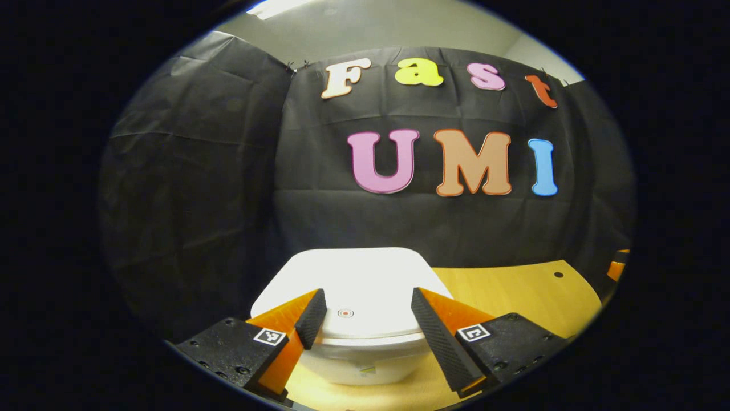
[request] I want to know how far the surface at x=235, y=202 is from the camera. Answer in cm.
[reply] About 56.1 cm
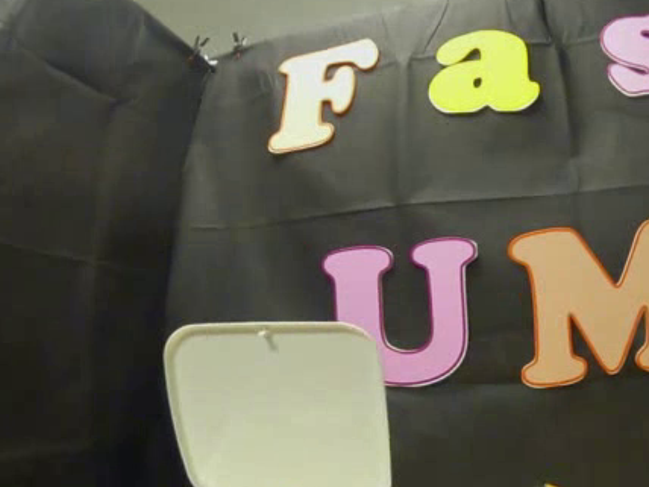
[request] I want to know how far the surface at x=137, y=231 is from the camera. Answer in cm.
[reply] About 99.2 cm
